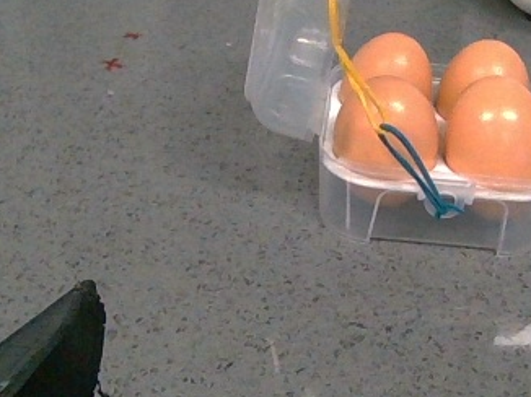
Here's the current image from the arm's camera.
Ignoring sideways offset, the egg located at 486,57 is ahead of the fingertips along the approach axis by 19.4 cm.
The left-right offset of the egg located at 486,57 with respect to the end effector is 6.9 cm right.
